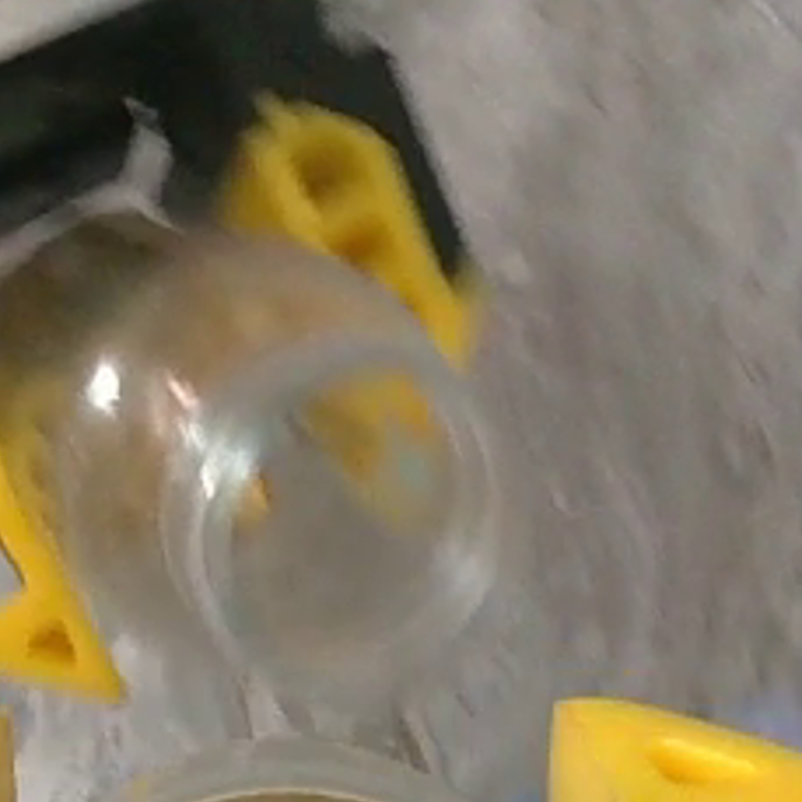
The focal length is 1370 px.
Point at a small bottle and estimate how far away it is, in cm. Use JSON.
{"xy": [246, 446], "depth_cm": 14.1}
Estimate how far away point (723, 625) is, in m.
0.39
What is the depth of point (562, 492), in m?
0.41
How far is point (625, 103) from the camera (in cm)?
49.9
